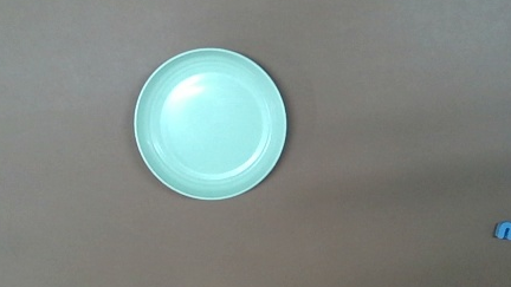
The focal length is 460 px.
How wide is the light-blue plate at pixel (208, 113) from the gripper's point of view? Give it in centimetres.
19.9
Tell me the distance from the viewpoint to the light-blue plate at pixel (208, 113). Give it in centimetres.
61.7
